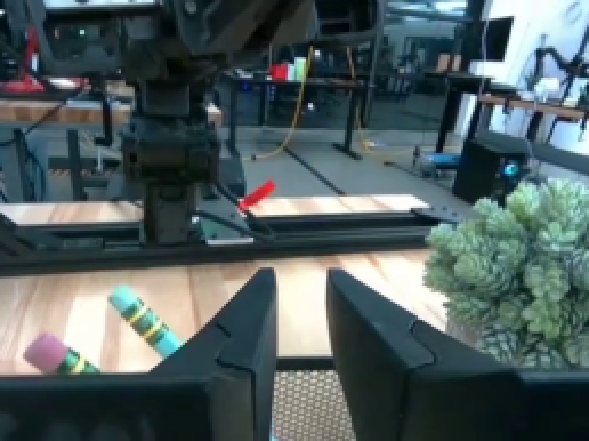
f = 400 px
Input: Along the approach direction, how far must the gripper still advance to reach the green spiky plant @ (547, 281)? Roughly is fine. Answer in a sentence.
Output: Along the gripper's pointing direction, the green spiky plant @ (547, 281) lies ahead of the fingertips by 0.08 meters.
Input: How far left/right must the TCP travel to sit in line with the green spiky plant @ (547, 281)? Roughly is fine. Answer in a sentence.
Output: Lining my fingers up with the green spiky plant @ (547, 281) takes a sideways move of 0.13 meters right.
